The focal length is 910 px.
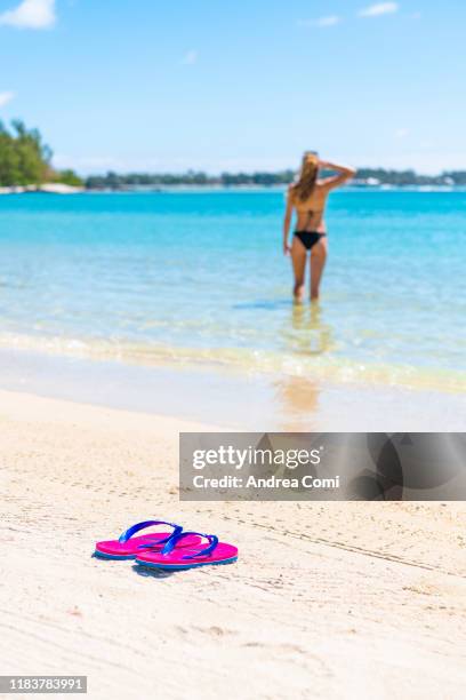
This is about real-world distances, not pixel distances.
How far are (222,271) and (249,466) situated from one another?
13457 mm

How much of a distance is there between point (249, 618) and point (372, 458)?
7.96 feet

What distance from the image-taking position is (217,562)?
371 centimetres

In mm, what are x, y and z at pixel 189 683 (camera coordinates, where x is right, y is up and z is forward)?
(-135, -1023, 2793)

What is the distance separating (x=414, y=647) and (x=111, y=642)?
1.01 meters

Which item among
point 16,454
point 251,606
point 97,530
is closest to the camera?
point 251,606

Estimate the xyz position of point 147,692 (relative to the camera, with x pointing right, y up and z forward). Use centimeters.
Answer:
(-26, -104, 275)

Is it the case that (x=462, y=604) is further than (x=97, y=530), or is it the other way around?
(x=97, y=530)

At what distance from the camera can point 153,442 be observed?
5742 millimetres

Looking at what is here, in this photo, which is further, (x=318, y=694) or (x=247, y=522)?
(x=247, y=522)

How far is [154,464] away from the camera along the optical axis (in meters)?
5.25

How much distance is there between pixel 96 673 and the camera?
285cm

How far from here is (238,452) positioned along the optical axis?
5602 mm

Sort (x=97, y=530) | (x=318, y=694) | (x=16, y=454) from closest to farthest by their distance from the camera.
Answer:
(x=318, y=694)
(x=97, y=530)
(x=16, y=454)

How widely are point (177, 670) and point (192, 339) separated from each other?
287 inches

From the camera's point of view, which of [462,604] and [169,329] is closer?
[462,604]

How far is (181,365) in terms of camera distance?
862 centimetres

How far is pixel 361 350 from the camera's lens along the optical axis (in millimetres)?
9297

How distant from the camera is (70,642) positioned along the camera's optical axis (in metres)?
3.03

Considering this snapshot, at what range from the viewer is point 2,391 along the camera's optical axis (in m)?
7.42

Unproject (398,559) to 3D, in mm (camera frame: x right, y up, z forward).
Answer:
(696, -884, 3836)

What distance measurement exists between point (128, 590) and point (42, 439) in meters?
2.46

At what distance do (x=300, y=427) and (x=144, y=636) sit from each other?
3335 millimetres
